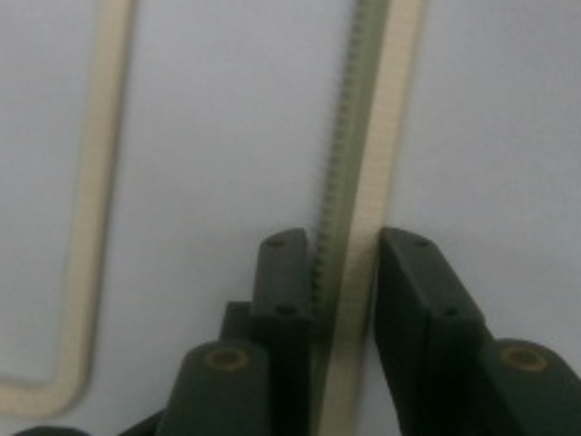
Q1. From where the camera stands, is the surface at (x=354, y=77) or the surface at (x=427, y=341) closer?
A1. The surface at (x=427, y=341) is closest.

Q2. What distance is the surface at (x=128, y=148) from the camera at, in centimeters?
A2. Approximately 10.8 centimeters.

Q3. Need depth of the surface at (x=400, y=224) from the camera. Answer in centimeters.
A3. The depth is 9.5 centimeters.

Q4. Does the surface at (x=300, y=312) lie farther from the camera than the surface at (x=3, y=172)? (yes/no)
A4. No

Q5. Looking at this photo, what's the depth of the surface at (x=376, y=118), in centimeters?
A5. Approximately 10.5 centimeters.

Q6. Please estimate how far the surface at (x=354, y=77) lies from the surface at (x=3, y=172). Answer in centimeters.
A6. My estimate is 7.4 centimeters.

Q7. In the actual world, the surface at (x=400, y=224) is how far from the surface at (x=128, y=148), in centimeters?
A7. Roughly 5.6 centimeters.

